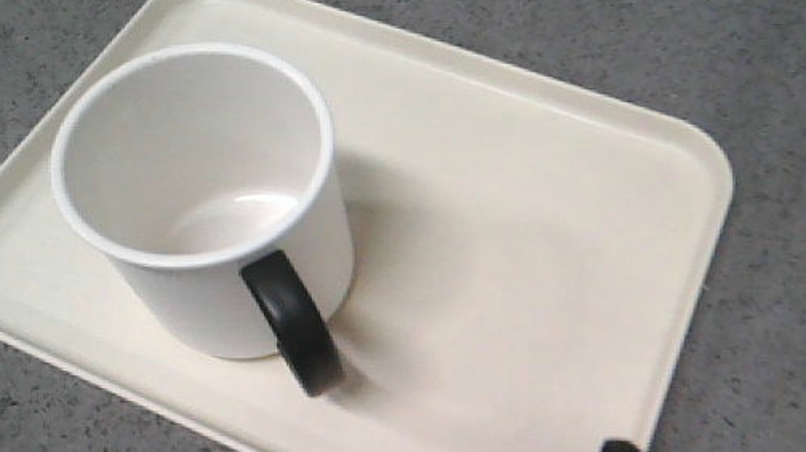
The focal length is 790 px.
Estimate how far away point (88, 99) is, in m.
0.271
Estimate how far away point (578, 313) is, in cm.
33.2
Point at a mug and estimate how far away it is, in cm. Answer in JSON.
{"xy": [192, 173], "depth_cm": 31.6}
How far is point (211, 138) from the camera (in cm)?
31.0
